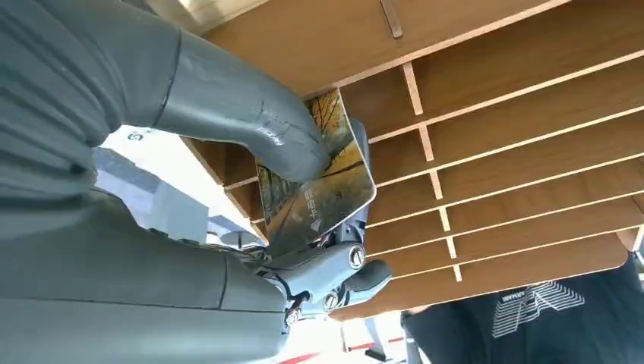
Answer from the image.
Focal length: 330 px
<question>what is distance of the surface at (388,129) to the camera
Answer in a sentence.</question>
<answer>From the look of it, the surface at (388,129) is 15.2 cm from the camera.</answer>
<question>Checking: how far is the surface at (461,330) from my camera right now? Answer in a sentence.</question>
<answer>The z-distance from the camera to the surface at (461,330) is 74.3 cm.</answer>
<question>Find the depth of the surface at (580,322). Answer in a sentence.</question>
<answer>The z-distance from the camera to the surface at (580,322) is 68.8 cm.</answer>
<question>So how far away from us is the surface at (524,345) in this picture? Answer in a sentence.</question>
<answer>The surface at (524,345) is at a depth of 69.8 cm.</answer>
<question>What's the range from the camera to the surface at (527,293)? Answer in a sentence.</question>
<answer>Along the camera's viewing axis, the surface at (527,293) is 73.2 cm out.</answer>
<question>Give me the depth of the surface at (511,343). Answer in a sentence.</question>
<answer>From where the picture was taken, the surface at (511,343) is about 70.8 cm away.</answer>
